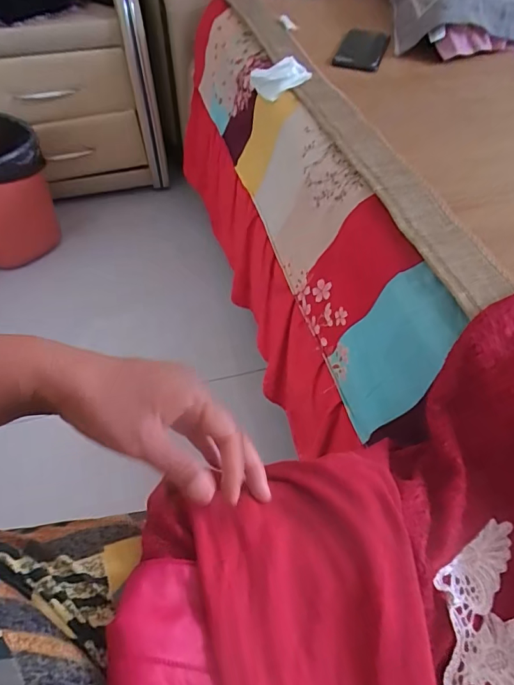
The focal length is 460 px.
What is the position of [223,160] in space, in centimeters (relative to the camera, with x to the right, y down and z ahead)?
(-7.5, -40.5, 103.0)

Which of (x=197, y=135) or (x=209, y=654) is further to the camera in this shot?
(x=197, y=135)

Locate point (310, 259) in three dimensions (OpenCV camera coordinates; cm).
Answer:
(7.0, -10.8, 60.7)

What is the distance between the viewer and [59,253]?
5.351 feet

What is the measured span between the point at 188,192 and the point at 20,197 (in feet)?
1.75

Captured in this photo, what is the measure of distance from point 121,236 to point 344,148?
3.863 ft

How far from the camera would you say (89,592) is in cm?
28.9

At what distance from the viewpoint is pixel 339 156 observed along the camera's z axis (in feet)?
1.94

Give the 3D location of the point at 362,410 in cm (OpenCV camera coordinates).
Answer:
(11.2, 7.2, 49.4)

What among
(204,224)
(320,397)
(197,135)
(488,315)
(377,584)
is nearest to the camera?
(377,584)

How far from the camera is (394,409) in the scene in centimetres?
46.8

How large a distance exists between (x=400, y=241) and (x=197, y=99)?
0.78 meters

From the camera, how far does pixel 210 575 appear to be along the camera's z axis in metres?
0.28

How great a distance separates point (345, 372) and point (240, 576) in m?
0.28

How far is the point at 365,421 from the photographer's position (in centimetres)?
49.1

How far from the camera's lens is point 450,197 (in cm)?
51.0

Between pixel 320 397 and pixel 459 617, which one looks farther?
pixel 320 397

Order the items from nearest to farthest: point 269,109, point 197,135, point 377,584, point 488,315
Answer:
point 377,584 < point 488,315 < point 269,109 < point 197,135

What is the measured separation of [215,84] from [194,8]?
27.8cm

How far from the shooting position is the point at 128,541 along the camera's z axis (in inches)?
12.49

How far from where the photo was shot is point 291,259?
641 mm

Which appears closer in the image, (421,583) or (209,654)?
(209,654)

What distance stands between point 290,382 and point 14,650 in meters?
0.48
